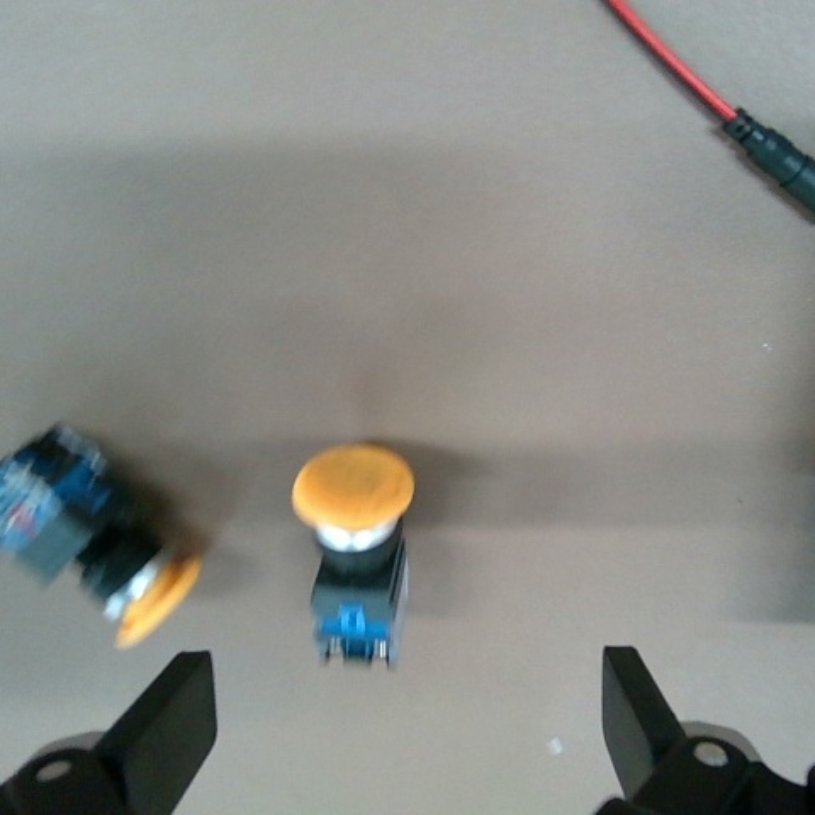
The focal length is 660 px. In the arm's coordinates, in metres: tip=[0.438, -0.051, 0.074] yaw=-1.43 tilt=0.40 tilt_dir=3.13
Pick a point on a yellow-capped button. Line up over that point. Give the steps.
Yellow-capped button: pixel (355, 488)
Spot straight below the gripper: (440, 472)
Offset right in the picture ≈ -0.026 m
Offset up in the picture ≈ 0.012 m (measured parallel to the ground, though from here the point appears below the landing spot)
Picture right, in the arm's axes = (cos(yaw), sin(yaw)) = (cos(-1.43), sin(-1.43)) = (0.140, -0.990)
Picture up, in the arm's axes = (-sin(yaw), cos(yaw)) = (0.990, 0.140)
Move = offset right × picture right + offset up × picture up = -0.026 × (0.140, -0.990) + 0.012 × (0.990, 0.140) = (0.008, 0.027) m
New position = tip + move = (0.438, -0.051) + (0.008, 0.027) = (0.446, -0.024) m
Length of the move = √(0.008² + 0.027²) = 0.028 m
Lined up to begin with (within 0.02 m)? 0.028 ≥ 0.02, so no
